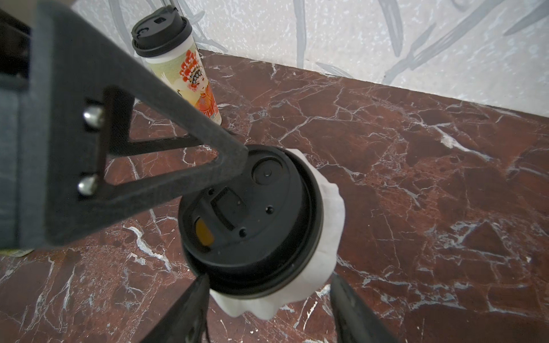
1. Must the jaws be moved left so they line up with the black round lid near (250, 223)?
Yes
